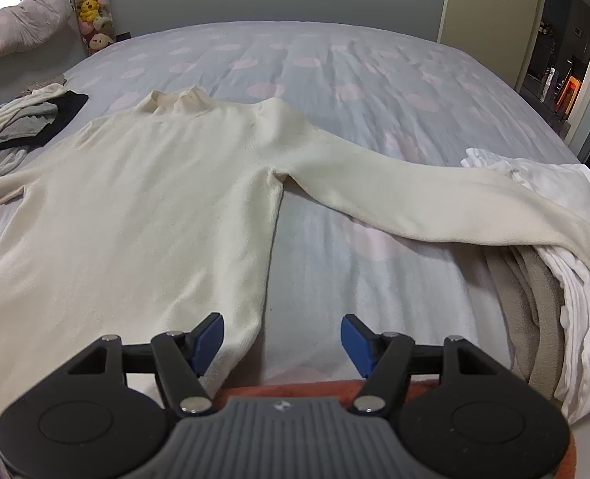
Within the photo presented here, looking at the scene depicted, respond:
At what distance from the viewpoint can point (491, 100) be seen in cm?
57.2

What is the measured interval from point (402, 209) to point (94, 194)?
0.37 metres

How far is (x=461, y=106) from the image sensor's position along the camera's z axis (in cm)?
50.9

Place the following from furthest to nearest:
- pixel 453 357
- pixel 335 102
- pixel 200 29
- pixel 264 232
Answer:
pixel 200 29 > pixel 335 102 > pixel 264 232 > pixel 453 357

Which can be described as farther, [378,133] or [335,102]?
[335,102]

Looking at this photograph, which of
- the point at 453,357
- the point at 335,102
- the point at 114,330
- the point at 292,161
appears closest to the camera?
the point at 453,357

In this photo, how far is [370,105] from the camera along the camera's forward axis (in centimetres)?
46.2

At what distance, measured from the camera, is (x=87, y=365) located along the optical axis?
0.07 meters

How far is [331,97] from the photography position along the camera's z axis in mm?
476

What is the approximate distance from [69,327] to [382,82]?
0.67 m

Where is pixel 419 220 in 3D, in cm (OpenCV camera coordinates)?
(12.9, -2.0, 28.7)

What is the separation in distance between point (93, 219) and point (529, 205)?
1.495ft

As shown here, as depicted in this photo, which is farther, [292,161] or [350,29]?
[350,29]

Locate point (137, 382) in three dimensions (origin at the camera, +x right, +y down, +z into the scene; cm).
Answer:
(-10.8, 9.8, 16.4)

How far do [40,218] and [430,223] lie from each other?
47.1cm

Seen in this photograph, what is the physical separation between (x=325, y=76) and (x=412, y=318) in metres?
0.51

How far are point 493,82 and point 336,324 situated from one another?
3.259 ft

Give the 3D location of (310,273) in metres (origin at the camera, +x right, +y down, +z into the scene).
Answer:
(0.013, 0.029, 0.254)

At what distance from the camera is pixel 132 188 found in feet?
1.02

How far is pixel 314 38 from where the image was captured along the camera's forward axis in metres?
0.79

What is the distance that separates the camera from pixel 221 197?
0.987 ft

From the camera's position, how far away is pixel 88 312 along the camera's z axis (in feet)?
0.70

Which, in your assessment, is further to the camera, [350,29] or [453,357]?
[350,29]
